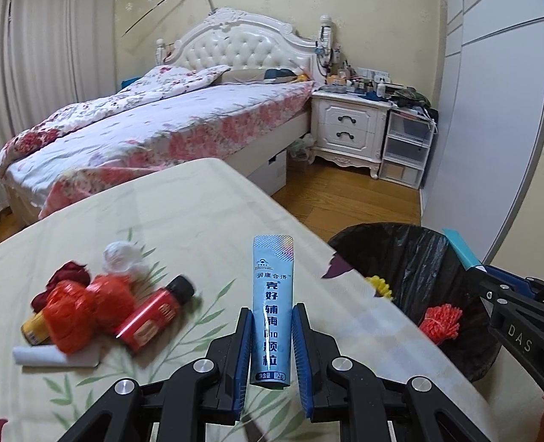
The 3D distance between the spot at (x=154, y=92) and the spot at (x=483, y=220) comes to 172.4 centimeters.
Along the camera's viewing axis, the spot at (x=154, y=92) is 137.5 centimeters out.
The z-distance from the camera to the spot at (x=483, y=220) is 49.3 centimeters.
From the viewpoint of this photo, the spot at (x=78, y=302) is 14.1 centimeters away.
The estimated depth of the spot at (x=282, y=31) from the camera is 175.2 centimeters.
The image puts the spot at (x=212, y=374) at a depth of 6.7 centimeters.
